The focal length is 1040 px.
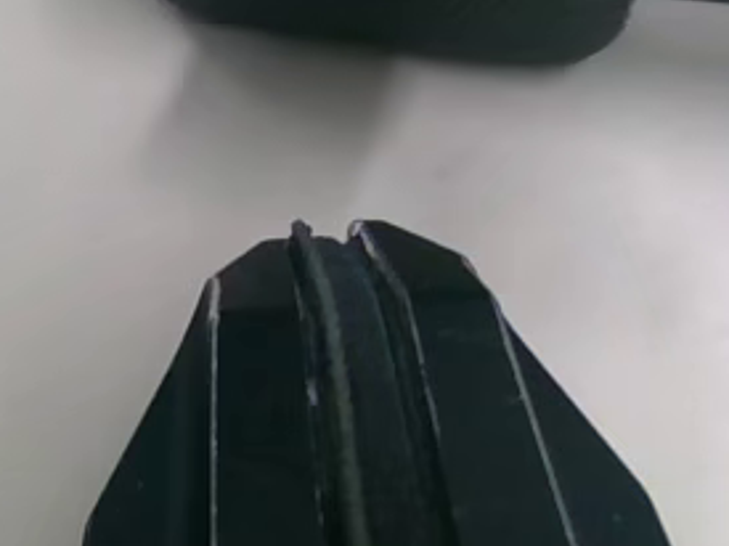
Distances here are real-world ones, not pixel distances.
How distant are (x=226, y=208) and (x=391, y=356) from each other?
6.3 cm

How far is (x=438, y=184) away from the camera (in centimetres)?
12.6

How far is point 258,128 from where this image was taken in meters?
0.132

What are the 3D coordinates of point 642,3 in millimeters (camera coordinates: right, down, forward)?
(35, -35, 134)

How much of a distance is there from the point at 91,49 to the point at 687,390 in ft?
0.291

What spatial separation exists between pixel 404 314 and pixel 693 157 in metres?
0.065

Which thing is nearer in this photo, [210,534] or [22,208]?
[210,534]

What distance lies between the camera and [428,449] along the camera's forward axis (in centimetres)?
6.5

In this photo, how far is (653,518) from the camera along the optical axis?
6.7 centimetres

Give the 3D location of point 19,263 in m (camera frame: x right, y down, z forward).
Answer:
(-0.043, -0.001, 0.127)

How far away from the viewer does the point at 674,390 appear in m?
0.113

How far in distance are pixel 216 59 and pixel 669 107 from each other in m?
0.059

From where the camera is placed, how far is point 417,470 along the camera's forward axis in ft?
0.210

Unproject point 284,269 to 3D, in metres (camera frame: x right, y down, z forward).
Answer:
(-0.006, 0.000, 0.079)

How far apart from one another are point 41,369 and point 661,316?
0.231 feet

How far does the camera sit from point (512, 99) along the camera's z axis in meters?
0.130

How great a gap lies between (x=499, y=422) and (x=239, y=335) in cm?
1.8

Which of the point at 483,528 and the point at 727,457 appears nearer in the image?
the point at 483,528

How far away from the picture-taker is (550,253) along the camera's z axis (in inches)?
4.79

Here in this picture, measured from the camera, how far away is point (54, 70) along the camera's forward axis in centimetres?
14.0

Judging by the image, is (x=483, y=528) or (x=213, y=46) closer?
(x=483, y=528)
